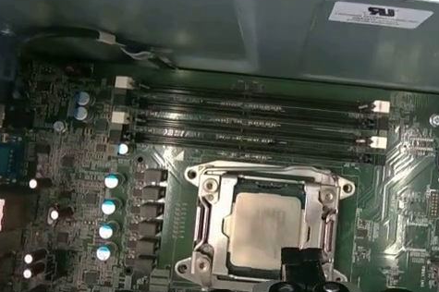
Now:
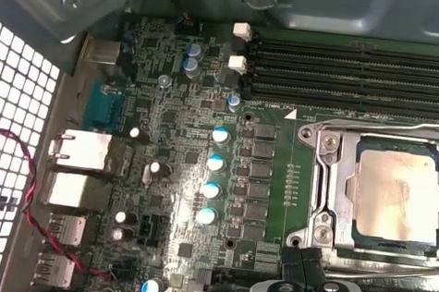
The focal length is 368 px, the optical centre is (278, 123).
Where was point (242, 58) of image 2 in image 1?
[124, 114]
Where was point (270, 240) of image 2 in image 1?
[161, 267]
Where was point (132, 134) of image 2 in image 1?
[31, 185]
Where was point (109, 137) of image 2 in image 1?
[3, 201]
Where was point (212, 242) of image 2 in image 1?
[113, 270]
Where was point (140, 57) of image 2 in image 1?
[36, 101]
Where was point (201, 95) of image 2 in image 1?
[96, 139]
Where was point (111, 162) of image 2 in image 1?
[10, 218]
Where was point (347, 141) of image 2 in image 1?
[225, 184]
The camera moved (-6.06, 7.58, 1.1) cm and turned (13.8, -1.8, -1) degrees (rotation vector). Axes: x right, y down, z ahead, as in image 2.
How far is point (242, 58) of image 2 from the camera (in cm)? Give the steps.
In image 1: (124, 114)
Lens distortion: small
Without the rotation = (124, 114) rotated by (-13.8, 1.8, 1) degrees = (134, 201)
Parallax in y = 201 − 58 = 143 px
Pixels from centre = 201 − 123 = 78 px
Depth = (focal length × move down − pixels from centre × move ahead) ÷ parallax = (368 × 7.58 − 78 × 1.1) ÷ 143 = (2789.44 − 85.8) ÷ 143 = 2703.64 ÷ 143 = 18.9 cm
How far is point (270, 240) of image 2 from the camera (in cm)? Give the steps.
In image 1: (161, 267)
Lens distortion: small
Without the rotation = (161, 267) rotated by (-13.8, 1.8, 1) degrees = (155, 378)
Parallax in y = 378 − 240 = 138 px
Pixels from centre = 378 − 123 = 255 px
Depth = (focal length × move down − pixels from centre × move ahead) ÷ parallax = (368 × 7.58 − 255 × 1.1) ÷ 138 = (2789.44 − 280.5) ÷ 138 = 2508.94 ÷ 138 = 18.2 cm
